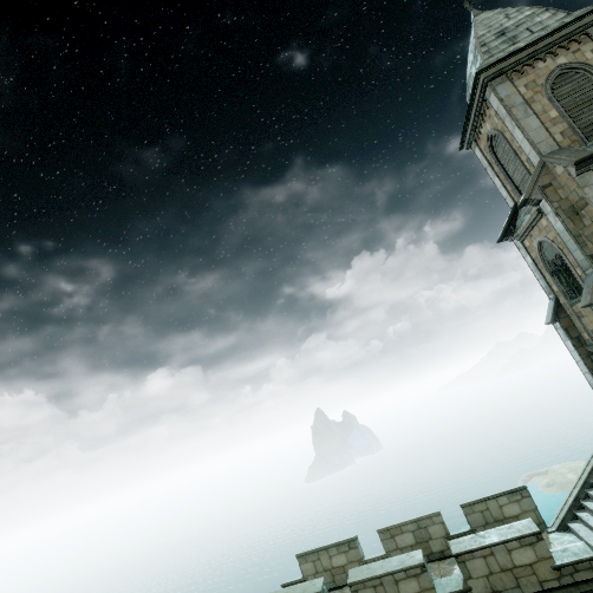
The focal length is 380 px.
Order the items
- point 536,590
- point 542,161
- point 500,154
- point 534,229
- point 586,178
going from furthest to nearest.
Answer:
point 500,154 > point 534,229 > point 542,161 > point 586,178 > point 536,590

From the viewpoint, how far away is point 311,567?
13843 mm

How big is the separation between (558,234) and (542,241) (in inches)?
68.7

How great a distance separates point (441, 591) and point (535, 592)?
7.22 ft

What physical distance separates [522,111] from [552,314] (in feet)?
30.5

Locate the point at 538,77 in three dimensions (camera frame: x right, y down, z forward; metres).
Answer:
(10.42, -9.46, 17.26)

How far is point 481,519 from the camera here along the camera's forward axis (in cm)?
1284

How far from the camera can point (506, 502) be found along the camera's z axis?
1278cm

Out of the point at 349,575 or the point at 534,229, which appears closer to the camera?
the point at 349,575

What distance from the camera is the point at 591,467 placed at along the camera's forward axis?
12.3 metres

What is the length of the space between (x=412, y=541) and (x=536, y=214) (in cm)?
1410

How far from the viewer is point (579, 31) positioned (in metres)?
17.1

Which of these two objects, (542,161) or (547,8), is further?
(547,8)

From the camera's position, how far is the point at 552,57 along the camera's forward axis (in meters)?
17.3

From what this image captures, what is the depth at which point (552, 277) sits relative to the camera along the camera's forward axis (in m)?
18.3

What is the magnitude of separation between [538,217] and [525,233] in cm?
182

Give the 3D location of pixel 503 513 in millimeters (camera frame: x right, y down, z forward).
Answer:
(6887, 7280, 12730)

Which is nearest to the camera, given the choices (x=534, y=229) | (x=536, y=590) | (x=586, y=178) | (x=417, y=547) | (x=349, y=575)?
(x=536, y=590)

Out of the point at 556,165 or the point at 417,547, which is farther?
the point at 556,165

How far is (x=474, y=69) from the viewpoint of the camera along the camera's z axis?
20110mm

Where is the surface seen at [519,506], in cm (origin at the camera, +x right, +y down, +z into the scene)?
(734, 699, 1266)

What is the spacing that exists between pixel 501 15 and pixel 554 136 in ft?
26.6

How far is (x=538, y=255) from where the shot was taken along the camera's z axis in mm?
18678
